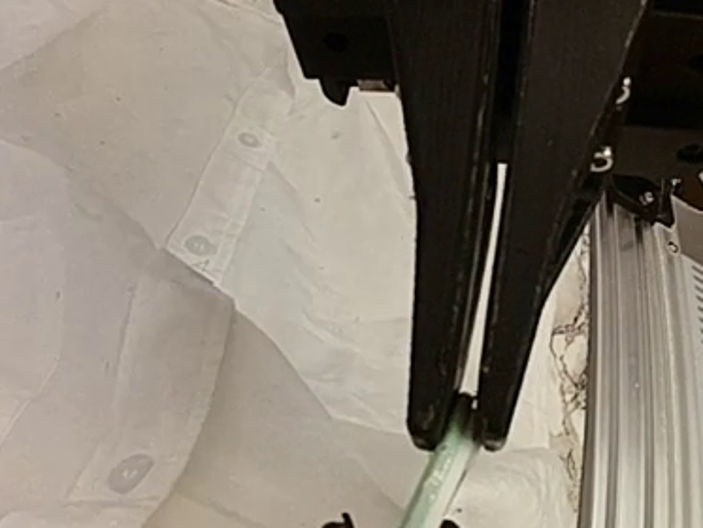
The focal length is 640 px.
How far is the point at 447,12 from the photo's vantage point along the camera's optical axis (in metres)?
0.092

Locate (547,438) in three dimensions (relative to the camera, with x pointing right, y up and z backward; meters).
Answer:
(0.103, -0.094, -0.320)

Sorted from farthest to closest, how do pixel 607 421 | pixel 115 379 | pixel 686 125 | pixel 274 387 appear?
1. pixel 607 421
2. pixel 274 387
3. pixel 115 379
4. pixel 686 125

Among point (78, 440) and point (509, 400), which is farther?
point (78, 440)

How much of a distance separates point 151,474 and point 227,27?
30.8 centimetres

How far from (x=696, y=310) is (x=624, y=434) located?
15.4cm

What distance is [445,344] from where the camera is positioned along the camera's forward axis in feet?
0.286

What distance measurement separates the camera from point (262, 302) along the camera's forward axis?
0.996 ft

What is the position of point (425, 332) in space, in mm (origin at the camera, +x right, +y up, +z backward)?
(10, -10, -88)

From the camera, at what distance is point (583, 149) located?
0.086m

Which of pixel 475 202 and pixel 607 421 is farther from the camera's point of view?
pixel 607 421

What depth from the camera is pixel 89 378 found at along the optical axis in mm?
248

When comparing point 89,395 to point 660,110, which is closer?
point 660,110

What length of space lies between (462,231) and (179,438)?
0.199 metres

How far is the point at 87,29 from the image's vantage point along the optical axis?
36.6 centimetres

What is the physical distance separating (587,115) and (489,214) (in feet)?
0.069

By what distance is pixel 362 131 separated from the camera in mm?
405

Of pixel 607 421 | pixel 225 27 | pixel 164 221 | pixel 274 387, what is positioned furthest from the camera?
pixel 225 27

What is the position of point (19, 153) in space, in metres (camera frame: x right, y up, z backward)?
(-0.173, 0.054, -0.297)

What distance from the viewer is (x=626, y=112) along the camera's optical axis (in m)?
0.128

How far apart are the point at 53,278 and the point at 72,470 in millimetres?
89

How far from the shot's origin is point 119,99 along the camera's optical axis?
1.126ft

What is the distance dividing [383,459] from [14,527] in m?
0.159
